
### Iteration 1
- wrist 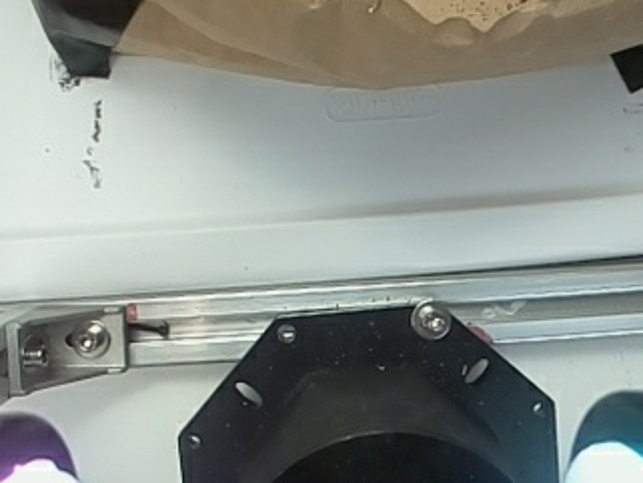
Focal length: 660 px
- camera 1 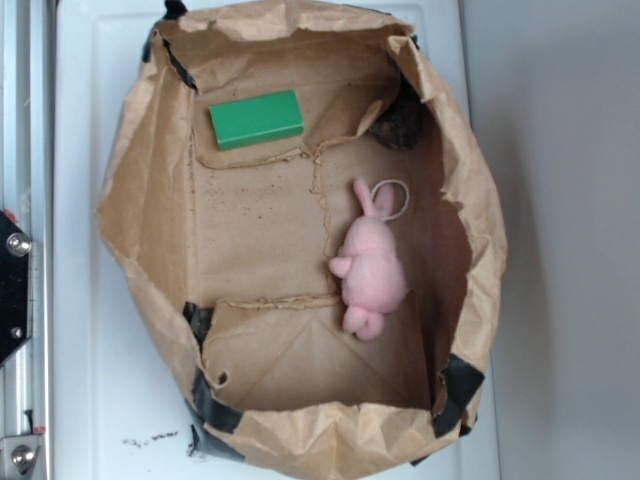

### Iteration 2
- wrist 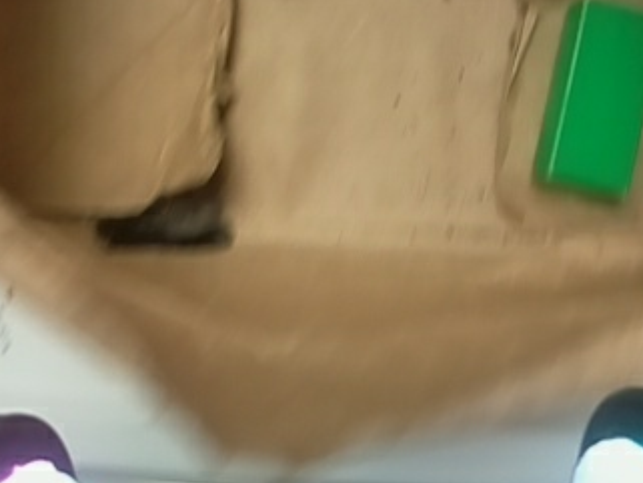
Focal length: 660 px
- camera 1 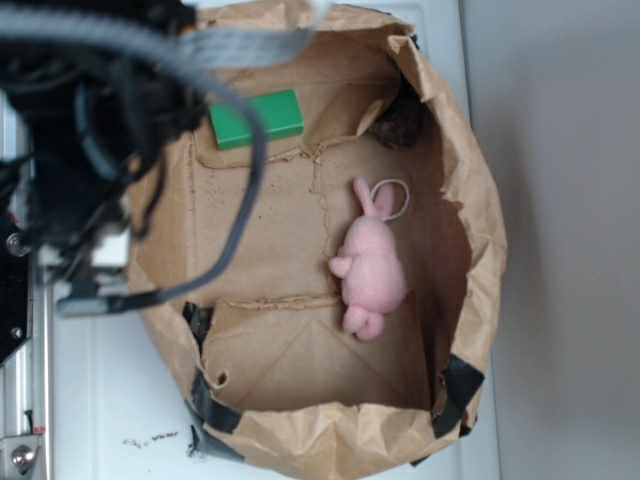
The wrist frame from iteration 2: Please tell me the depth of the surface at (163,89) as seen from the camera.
25.3 cm.
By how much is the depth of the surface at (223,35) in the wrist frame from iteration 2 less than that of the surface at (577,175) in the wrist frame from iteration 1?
3.8 cm.
